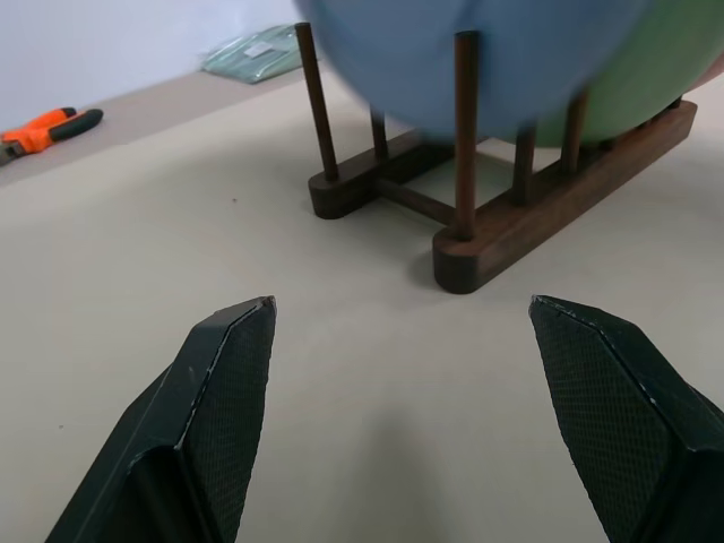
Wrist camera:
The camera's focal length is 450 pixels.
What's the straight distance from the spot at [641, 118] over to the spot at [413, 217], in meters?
Roughly 0.11 meters.
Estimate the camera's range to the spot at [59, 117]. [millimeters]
Roughly 450 millimeters.
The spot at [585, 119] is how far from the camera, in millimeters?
Roughly 202 millimeters.
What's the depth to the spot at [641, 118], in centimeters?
Roughly 20 centimeters.
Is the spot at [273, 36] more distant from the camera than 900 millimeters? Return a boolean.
False
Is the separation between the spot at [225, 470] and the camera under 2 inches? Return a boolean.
False
